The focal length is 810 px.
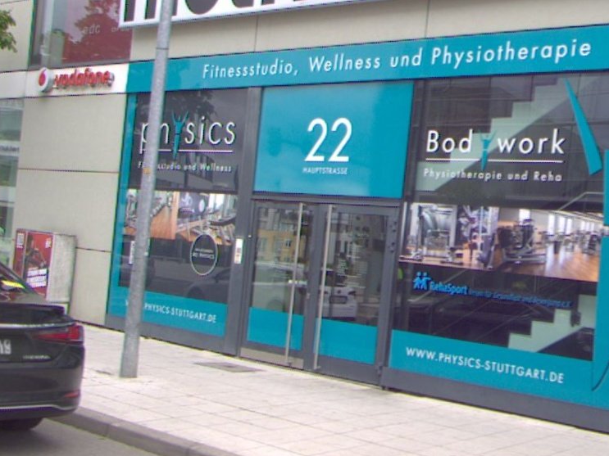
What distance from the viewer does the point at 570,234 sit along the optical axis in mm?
8396

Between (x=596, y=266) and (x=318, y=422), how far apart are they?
3.27 metres

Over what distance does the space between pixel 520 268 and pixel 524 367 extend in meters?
1.07

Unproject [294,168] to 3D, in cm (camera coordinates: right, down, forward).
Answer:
(-9, -77, 1135)

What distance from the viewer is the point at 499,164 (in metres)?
9.20

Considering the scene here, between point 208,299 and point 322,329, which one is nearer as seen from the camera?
point 322,329

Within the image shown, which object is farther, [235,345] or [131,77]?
[131,77]

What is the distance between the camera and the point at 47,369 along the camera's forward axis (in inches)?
238

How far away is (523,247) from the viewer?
8.73m

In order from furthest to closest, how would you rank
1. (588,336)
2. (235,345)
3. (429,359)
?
(235,345), (429,359), (588,336)

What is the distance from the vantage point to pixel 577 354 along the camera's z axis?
981cm

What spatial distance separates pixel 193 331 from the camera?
12.5 meters

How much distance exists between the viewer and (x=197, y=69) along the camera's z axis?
1293cm

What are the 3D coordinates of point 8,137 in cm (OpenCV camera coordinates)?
(-569, -166, 1807)

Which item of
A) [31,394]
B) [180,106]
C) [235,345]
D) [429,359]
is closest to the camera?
[31,394]

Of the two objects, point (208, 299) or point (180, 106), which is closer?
point (208, 299)

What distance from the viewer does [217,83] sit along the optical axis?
12543 millimetres

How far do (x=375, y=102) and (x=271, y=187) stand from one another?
2.03 metres

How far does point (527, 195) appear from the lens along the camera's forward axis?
11.1 metres

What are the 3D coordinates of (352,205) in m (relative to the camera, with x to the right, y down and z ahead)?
(0.63, -0.28, 10.57)

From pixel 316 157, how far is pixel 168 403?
4131 millimetres

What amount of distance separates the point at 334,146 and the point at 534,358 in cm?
397

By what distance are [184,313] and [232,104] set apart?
3.06 m
